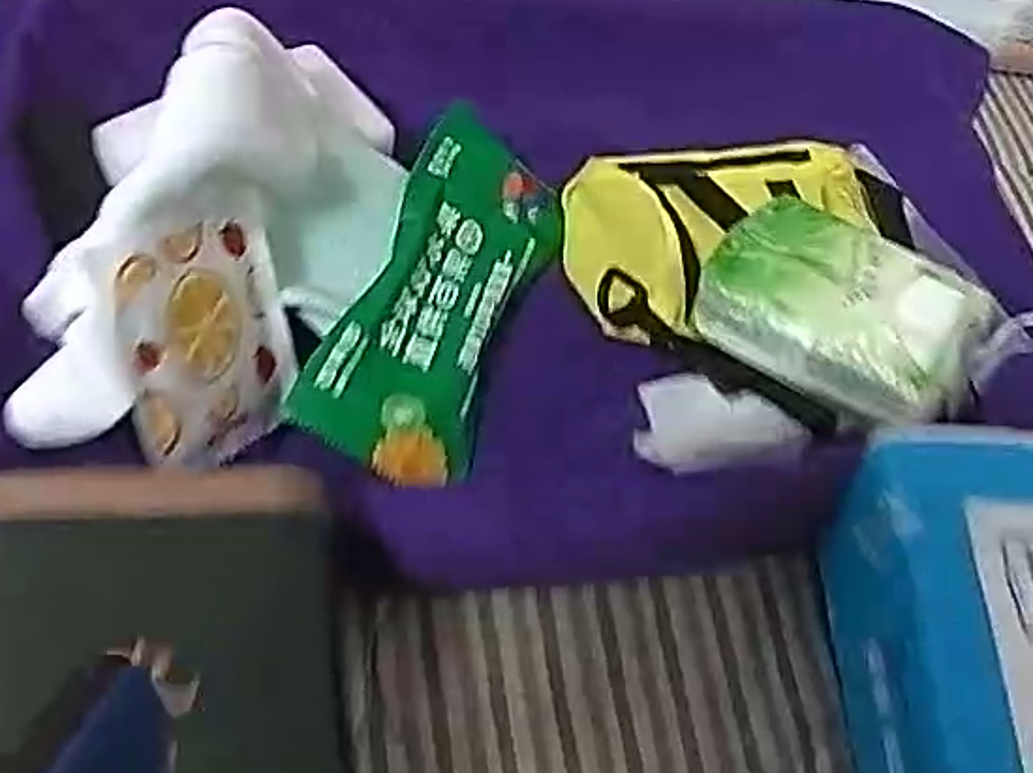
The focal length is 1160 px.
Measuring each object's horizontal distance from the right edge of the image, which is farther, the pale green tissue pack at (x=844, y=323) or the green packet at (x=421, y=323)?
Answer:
The green packet
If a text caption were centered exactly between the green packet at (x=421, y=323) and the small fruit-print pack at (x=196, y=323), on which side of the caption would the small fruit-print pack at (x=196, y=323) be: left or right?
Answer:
Left
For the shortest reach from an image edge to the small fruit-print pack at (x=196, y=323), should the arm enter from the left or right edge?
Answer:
Left
